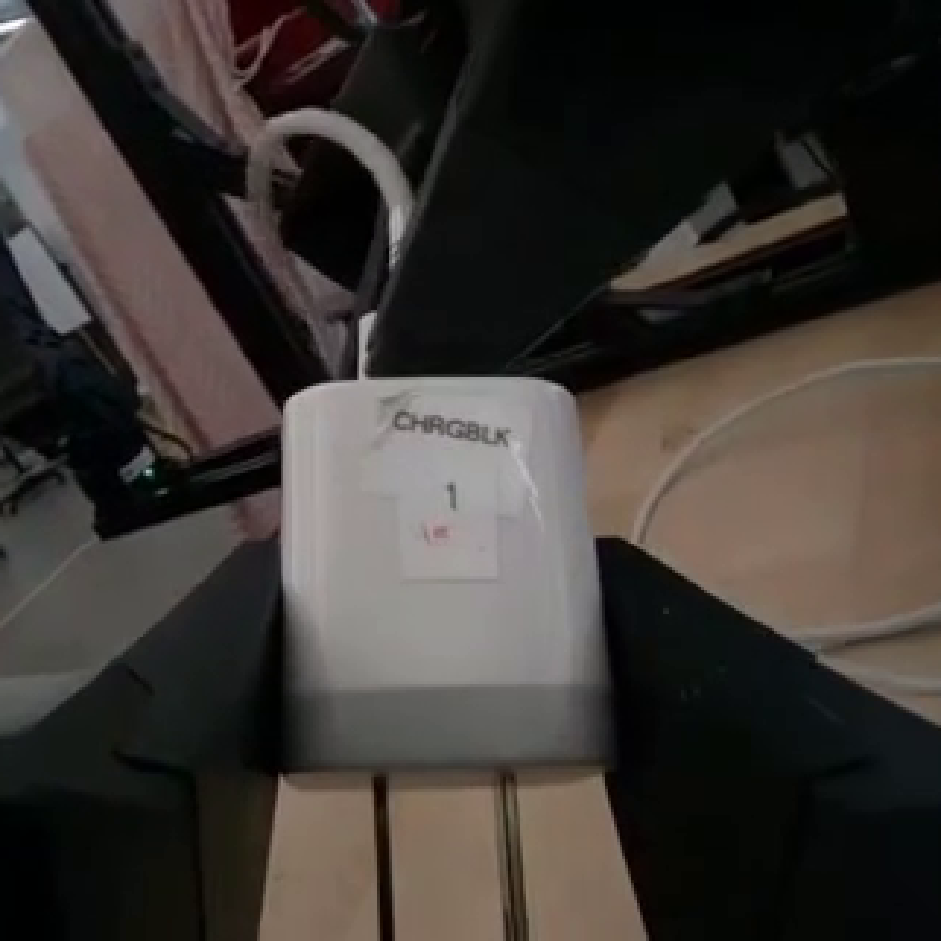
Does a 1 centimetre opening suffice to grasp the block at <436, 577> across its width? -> no
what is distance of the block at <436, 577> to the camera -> 9.0 centimetres
